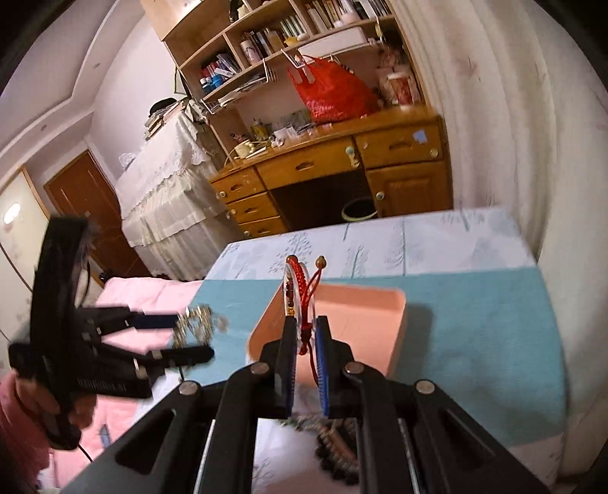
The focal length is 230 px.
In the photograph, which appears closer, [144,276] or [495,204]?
[495,204]

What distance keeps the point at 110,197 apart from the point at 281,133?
9.642ft

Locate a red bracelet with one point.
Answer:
(304, 300)

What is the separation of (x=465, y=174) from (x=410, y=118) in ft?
1.165

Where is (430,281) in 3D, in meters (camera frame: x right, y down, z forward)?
(0.171, 0.028, 0.284)

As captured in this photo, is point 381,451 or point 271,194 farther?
point 271,194

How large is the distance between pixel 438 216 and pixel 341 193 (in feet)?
3.682

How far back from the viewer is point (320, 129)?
0.949 meters

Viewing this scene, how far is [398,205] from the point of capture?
3.071 feet

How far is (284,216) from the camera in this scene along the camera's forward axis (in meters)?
1.234

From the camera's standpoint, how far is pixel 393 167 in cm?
82.0

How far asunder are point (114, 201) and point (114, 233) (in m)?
0.464

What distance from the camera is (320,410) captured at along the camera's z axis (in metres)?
0.224

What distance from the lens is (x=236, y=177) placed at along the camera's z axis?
1116mm

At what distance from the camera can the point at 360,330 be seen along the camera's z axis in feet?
0.919

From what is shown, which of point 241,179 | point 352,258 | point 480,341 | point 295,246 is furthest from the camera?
point 241,179

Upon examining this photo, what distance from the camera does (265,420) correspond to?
0.236 meters

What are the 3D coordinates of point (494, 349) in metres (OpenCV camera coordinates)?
(0.211, 0.098, 0.180)
